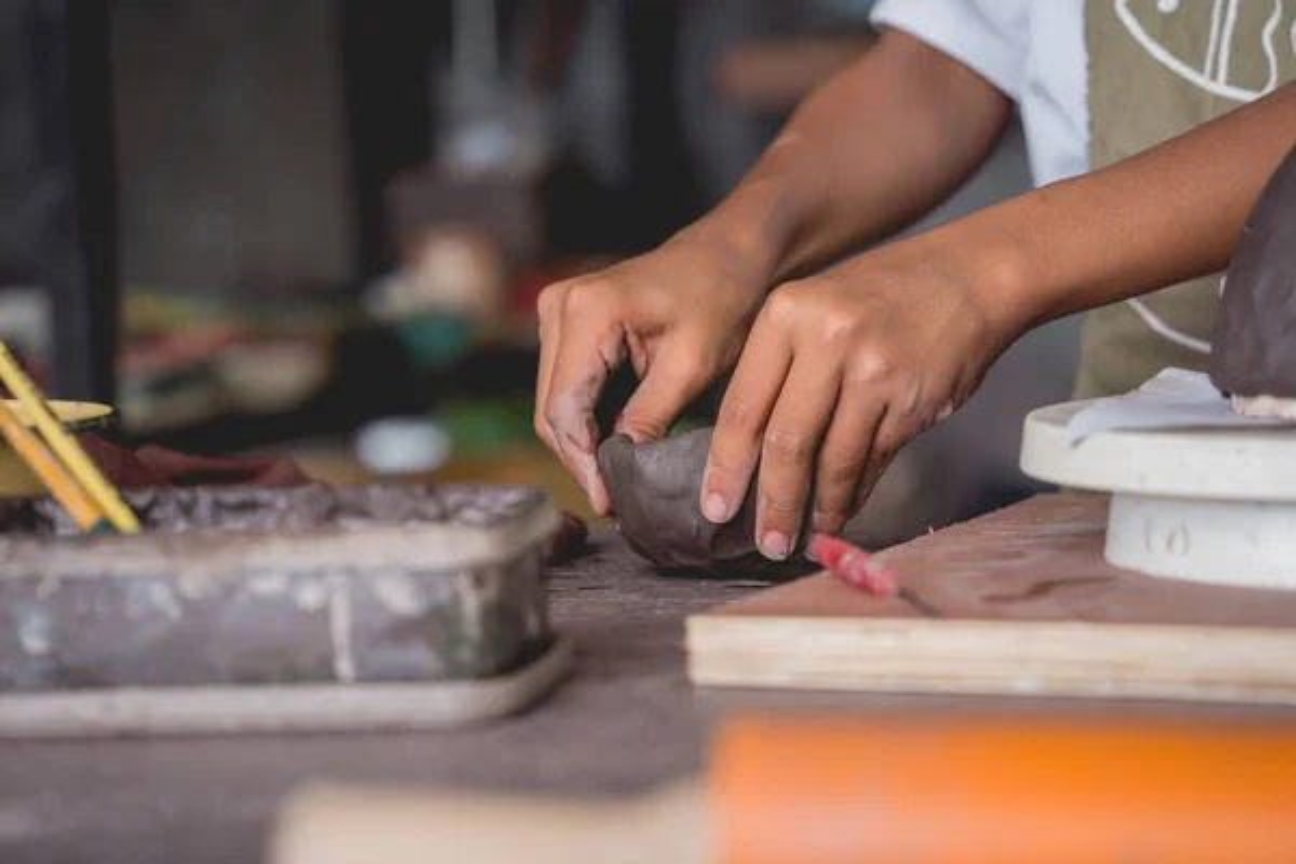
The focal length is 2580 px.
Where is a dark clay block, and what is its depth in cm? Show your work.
Position in the image: (677, 506)
Edge pixels: (605, 441), (759, 573)
Apparent size = √((759 - 605)² + (573 - 441)²) = 203 px
Real size ≈ 7.5 cm
Depth = focal length · real size / apparent size = 2580 · 7.5 / 203 = 95.3 cm
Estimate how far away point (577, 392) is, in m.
1.044
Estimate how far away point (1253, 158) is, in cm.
97.0
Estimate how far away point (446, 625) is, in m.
0.742
